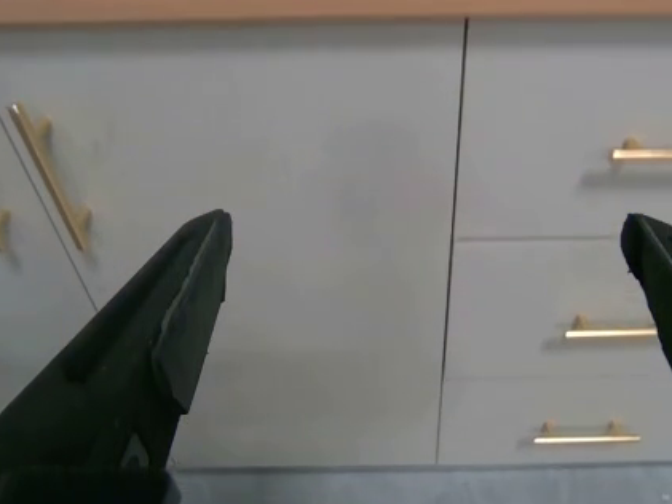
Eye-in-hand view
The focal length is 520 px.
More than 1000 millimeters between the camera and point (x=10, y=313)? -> no
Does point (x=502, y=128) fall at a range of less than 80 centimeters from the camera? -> yes
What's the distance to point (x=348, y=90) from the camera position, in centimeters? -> I'd estimate 41.3 centimeters.
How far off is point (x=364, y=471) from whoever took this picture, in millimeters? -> Around 869 millimeters.
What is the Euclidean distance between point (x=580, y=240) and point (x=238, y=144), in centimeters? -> Straight line: 33.2 centimeters.
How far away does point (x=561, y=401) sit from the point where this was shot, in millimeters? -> Point (x=561, y=401) sits about 653 millimeters away.
